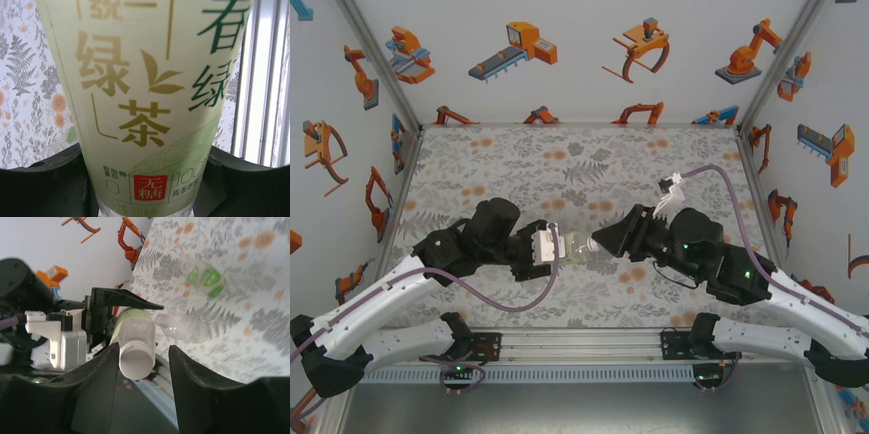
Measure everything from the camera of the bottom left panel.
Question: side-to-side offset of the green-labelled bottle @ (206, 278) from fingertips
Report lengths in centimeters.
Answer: 13.3 centimeters to the right

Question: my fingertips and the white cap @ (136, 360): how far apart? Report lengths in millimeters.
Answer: about 13 millimeters

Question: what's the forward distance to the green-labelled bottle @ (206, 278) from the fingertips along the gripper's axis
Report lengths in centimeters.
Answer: about 24.9 centimeters

